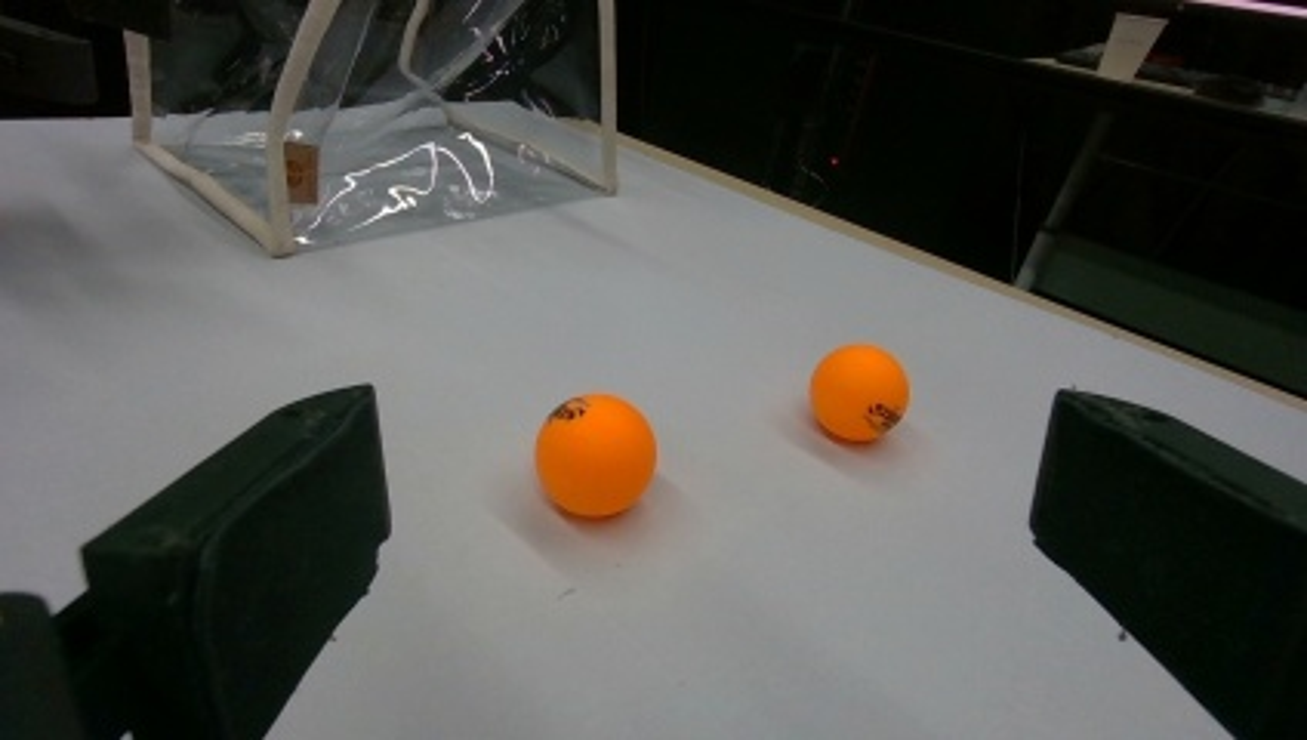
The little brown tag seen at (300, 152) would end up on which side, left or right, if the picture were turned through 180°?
Right.

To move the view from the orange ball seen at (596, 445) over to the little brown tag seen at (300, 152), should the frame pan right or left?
Left.

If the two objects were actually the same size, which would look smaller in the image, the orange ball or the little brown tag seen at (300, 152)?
The little brown tag.

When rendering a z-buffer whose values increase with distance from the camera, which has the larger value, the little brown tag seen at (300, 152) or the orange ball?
The little brown tag.

